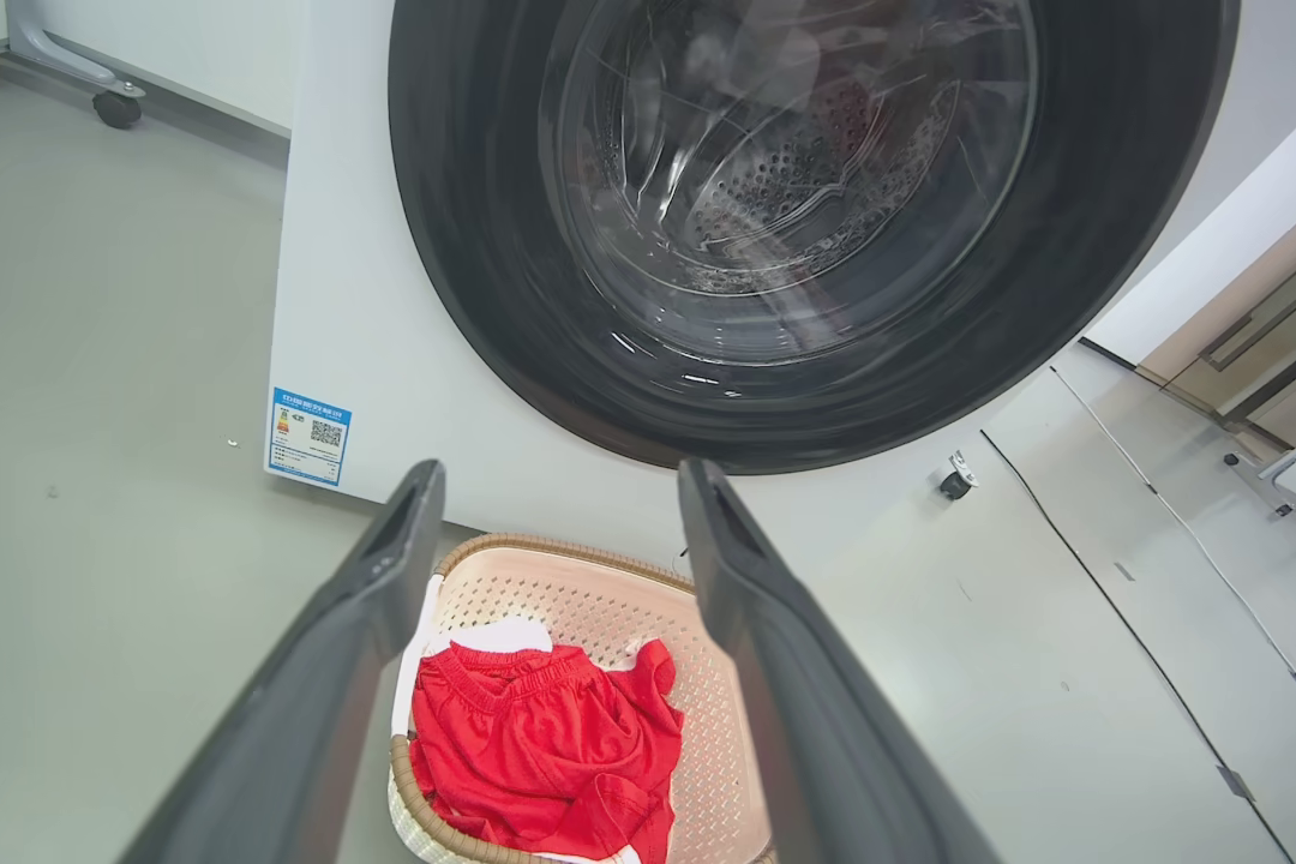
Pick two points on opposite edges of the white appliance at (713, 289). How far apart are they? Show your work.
True size ~ 63.6 cm
Edges: (279, 289), (1117, 289)
Size in the image = 1117 - 279 = 838 px
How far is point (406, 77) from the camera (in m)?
0.346
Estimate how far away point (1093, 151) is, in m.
0.354
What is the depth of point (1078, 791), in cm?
80.8
